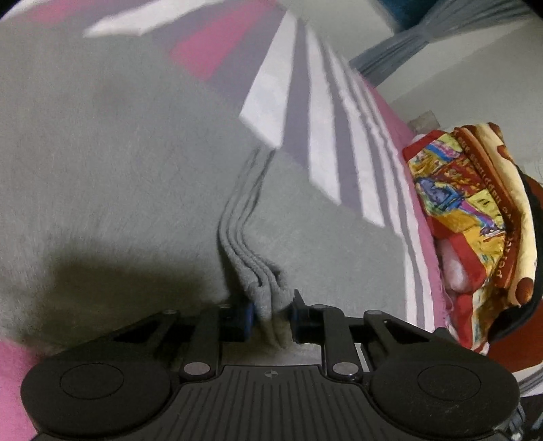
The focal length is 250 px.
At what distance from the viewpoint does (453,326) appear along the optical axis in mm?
540

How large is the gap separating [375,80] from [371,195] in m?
1.647

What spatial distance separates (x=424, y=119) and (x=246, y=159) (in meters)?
1.636

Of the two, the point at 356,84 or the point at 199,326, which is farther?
the point at 356,84

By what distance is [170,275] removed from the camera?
0.459 feet

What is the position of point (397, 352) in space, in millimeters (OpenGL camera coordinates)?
(38, -36, -63)

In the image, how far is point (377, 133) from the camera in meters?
0.589

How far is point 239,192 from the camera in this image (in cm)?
19.1

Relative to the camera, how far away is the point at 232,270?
0.164 metres

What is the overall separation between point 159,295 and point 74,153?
101 millimetres

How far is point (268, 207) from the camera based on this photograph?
0.202m

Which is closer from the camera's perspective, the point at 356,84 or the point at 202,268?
the point at 202,268

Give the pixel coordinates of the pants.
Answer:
[118,163]

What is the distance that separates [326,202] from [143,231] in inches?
7.70

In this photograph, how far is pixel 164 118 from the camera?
0.535ft

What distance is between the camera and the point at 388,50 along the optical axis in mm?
1270

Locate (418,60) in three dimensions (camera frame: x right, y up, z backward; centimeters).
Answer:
(109.9, 131.6, -131.6)

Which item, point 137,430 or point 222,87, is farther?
point 222,87
